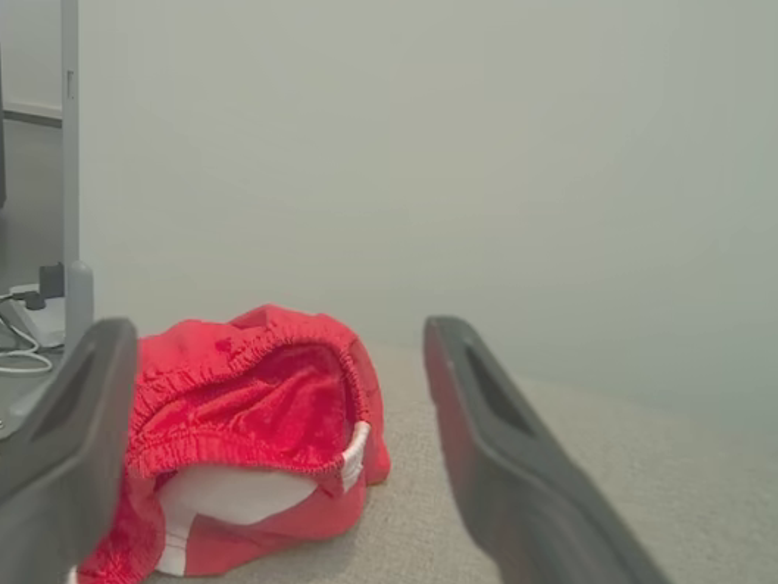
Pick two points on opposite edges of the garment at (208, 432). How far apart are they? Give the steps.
Real span: about 11.4 cm
Edges: (179, 324), (245, 562)
Span in pixels = sqrt((245 - 179)^2 + (562 - 324)^2) = 247 px
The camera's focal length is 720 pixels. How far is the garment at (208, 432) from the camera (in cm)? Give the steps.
Distance = focal length * real span / span in pixels = 720 * 11.4 / 247 = 33.2 cm
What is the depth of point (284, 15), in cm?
79.7
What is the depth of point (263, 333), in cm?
32.6
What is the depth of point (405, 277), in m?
0.836
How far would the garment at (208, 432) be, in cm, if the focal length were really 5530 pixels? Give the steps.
Distance = focal length * real span / span in pixels = 5530 * 11.4 / 247 = 255.2 cm
